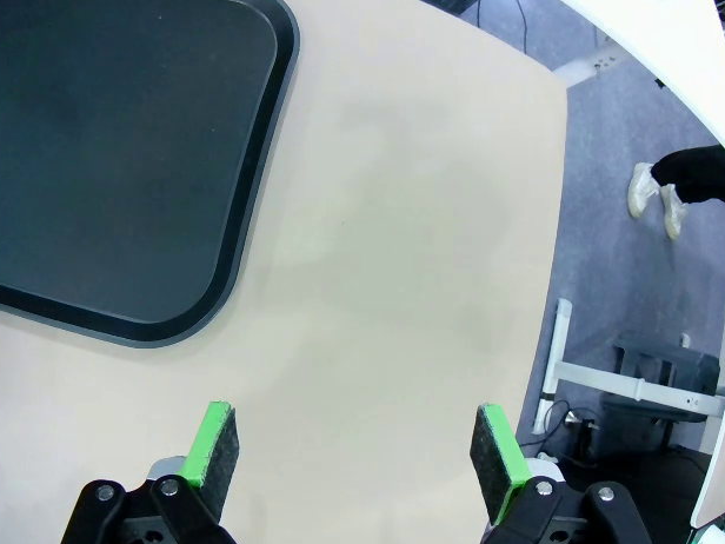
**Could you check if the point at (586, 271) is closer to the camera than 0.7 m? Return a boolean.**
False

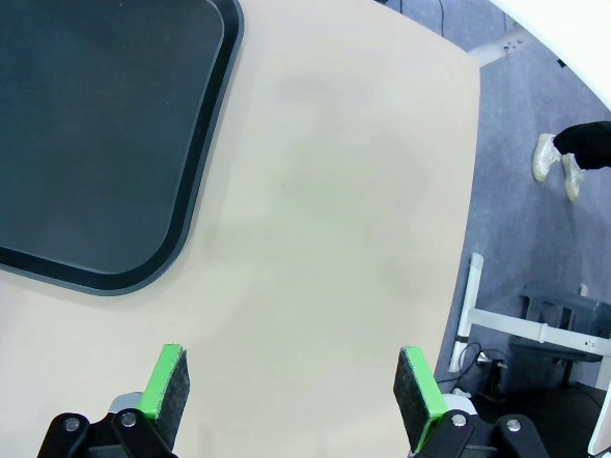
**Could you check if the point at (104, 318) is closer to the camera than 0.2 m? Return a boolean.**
False

